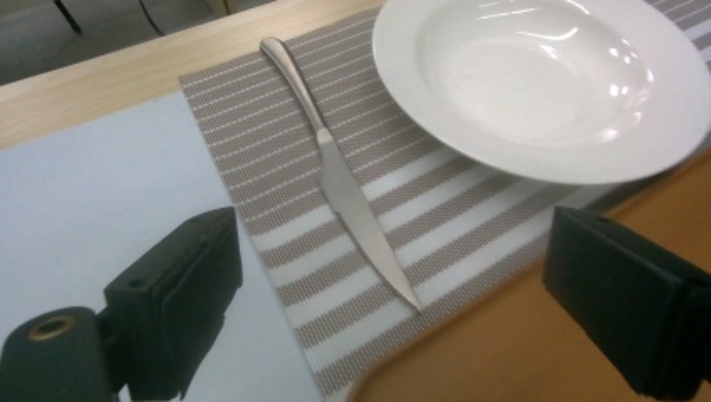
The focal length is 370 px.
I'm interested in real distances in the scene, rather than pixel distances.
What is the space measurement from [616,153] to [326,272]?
6.90 inches

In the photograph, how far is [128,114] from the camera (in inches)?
9.78

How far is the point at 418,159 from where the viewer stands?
23.2cm

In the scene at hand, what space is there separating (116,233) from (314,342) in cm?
12.8

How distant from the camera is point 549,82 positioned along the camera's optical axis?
0.258 meters

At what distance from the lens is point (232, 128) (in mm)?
244

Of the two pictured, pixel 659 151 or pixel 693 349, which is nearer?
pixel 693 349

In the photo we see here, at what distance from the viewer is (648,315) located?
6.6cm

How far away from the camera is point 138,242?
20.1 centimetres

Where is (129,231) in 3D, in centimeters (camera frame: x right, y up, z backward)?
(-12.8, -1.7, -20.4)

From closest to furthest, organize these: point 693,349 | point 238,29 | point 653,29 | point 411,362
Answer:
1. point 693,349
2. point 411,362
3. point 653,29
4. point 238,29

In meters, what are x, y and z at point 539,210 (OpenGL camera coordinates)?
(0.109, -0.005, -0.215)

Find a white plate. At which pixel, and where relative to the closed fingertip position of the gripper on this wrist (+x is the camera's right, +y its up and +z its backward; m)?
(537,76), offset (0.122, 0.098, -0.148)

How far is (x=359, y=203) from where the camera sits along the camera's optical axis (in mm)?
215

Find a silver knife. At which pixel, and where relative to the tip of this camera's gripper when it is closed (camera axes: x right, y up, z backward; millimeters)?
(336,168), offset (-22, 28, -113)

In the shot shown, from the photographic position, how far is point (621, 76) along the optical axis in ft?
0.811

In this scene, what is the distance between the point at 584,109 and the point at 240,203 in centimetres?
23.2

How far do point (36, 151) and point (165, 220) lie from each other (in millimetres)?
107

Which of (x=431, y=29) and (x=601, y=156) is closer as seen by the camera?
(x=601, y=156)
